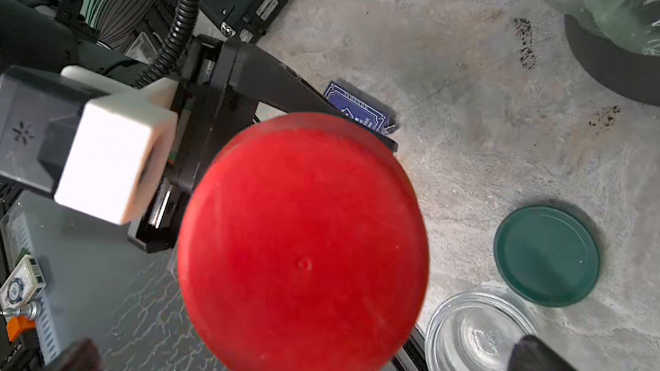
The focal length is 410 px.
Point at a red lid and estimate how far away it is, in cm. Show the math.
Location: (303, 239)
Endpoints: (182, 287), (422, 223)
Size in pixels = sqrt((422 - 182)^2 + (287 - 223)^2) = 248 px
Real size ≈ 6.0 cm
Distance = focal length * real size / size in pixels = 410 * 6.0 / 248 = 9.9 cm
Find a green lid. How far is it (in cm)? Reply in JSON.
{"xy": [543, 244], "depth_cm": 36.7}
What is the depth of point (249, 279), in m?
0.097
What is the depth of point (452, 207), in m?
0.424
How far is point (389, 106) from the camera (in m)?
0.483
